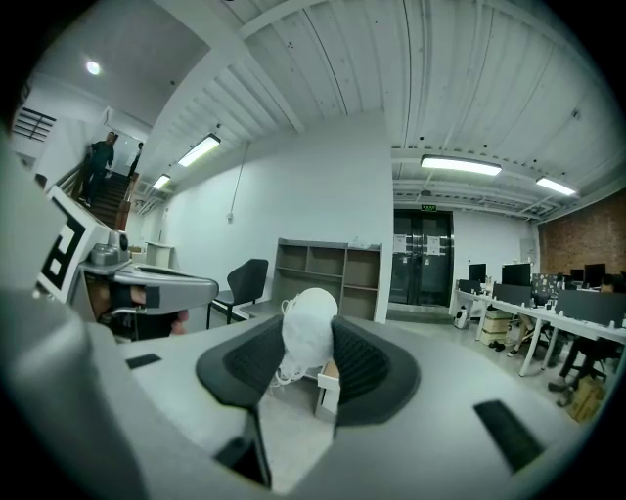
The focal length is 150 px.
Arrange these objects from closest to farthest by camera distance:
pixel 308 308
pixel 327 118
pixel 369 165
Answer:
1. pixel 308 308
2. pixel 369 165
3. pixel 327 118

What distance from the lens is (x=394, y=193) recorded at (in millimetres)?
3072

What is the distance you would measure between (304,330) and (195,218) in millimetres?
3272

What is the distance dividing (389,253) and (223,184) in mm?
2551

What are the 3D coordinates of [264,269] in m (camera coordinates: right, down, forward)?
(-0.451, 0.208, 1.366)

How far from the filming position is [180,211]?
2.856m

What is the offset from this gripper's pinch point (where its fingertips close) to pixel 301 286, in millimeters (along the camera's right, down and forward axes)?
(-85, 308, 1218)

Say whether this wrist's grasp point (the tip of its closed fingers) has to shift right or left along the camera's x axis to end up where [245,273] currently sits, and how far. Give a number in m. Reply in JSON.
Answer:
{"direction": "left", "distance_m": 0.528}

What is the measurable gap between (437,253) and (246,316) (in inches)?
158.81

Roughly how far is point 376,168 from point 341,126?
2.370 ft

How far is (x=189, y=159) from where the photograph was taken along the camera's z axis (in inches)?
71.57

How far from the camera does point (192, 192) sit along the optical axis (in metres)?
2.669

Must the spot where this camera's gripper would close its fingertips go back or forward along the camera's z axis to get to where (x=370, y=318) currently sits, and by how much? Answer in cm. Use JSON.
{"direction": "forward", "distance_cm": 94.5}

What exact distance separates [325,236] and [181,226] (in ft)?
11.154

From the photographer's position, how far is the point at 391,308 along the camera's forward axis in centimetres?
313.5

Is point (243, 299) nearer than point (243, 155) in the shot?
Yes

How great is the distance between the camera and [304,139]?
154.5cm

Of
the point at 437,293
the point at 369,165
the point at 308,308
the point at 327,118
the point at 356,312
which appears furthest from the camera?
the point at 437,293

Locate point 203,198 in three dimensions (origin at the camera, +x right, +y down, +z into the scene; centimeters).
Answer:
(-202.7, -91.6, 234.6)

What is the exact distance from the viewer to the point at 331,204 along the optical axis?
130.4 centimetres

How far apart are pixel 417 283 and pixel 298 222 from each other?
3.268 meters

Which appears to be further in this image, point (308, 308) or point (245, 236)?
point (245, 236)

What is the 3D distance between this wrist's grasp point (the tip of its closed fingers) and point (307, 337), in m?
0.017

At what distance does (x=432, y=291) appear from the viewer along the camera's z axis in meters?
2.830

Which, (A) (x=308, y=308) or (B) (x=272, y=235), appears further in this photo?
(B) (x=272, y=235)

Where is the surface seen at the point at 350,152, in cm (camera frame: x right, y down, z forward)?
(38.4, -93.6, 129.0)

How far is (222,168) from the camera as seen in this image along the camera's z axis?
7.291 ft
